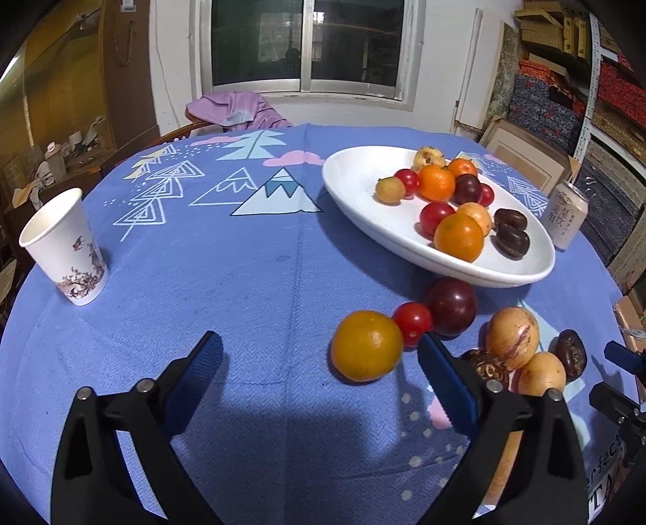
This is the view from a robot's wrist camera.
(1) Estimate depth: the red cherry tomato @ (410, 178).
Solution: 0.231 metres
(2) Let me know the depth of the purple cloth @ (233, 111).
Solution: 0.801 metres
